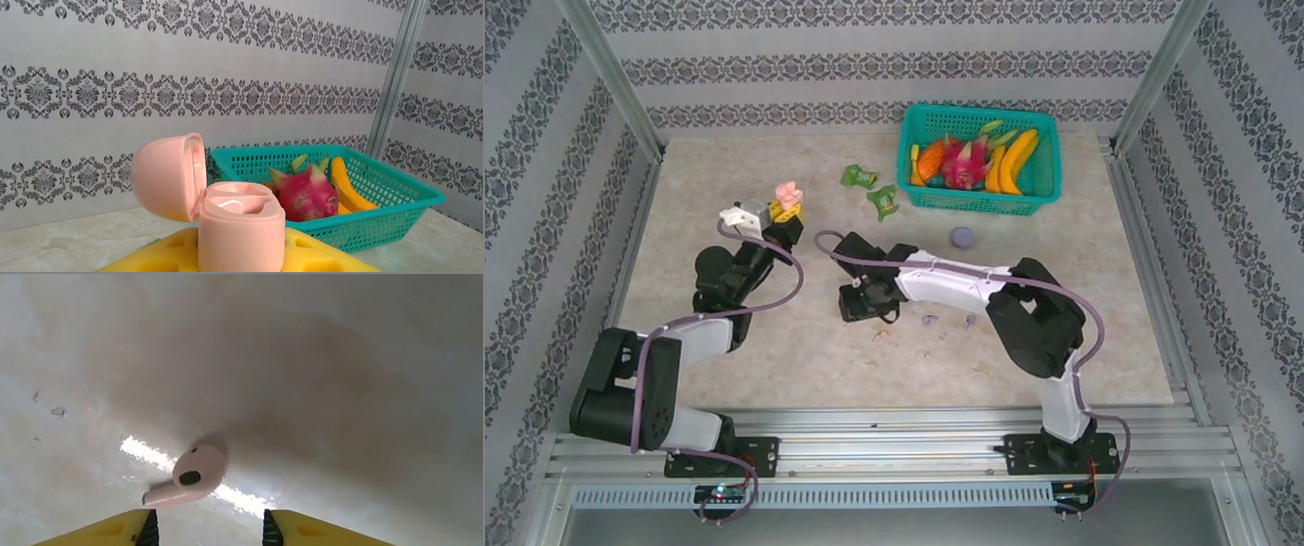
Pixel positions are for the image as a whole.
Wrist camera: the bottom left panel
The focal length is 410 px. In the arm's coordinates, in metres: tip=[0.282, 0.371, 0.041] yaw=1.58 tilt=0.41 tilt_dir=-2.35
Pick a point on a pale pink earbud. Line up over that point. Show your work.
Pale pink earbud: pixel (187, 477)
Where the gripper would land: (239, 477)
Gap right in the picture ≈ -0.011 m
Gap up in the picture ≈ 0.005 m
Picture right, in the arm's axes = (cos(yaw), sin(yaw)) = (cos(1.58), sin(1.58)) = (-0.009, 1.000)
Picture up, in the arm's axes = (-sin(yaw), cos(yaw)) = (-1.000, -0.009)
Move = gap right × picture right + gap up × picture up = -0.011 × (-0.009, 1.000) + 0.005 × (-1.000, -0.009) = (-0.005, -0.011) m
Goal = tip + move = (0.282, 0.371) + (-0.005, -0.011) = (0.277, 0.360) m
Length of the move = √((-0.005)² + (-0.011)²) = 0.012 m
Lined up before moving (within 0.02 m)? 0.012 < 0.02, so yes
